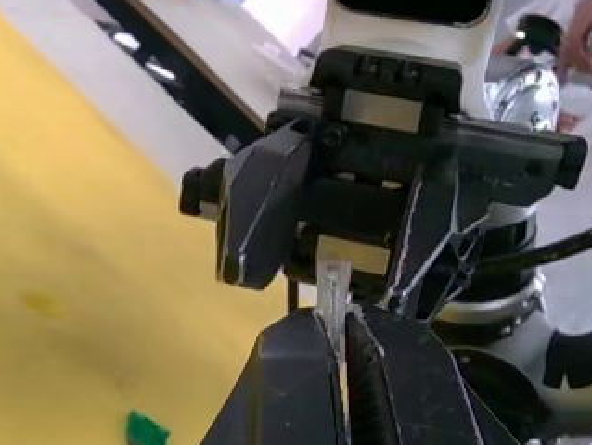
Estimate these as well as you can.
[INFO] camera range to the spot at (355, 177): 19.1 cm.
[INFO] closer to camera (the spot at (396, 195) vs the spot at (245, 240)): The spot at (245, 240).
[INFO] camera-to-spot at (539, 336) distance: 35.9 cm.
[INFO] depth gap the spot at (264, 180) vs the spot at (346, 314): 5.6 cm.
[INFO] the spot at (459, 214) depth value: 17.2 cm.
